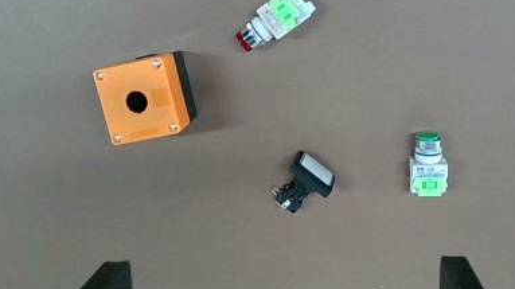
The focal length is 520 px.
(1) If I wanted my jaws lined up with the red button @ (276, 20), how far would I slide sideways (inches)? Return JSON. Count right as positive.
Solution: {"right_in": -1.5}
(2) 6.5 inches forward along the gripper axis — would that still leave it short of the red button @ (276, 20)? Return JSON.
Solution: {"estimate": true}
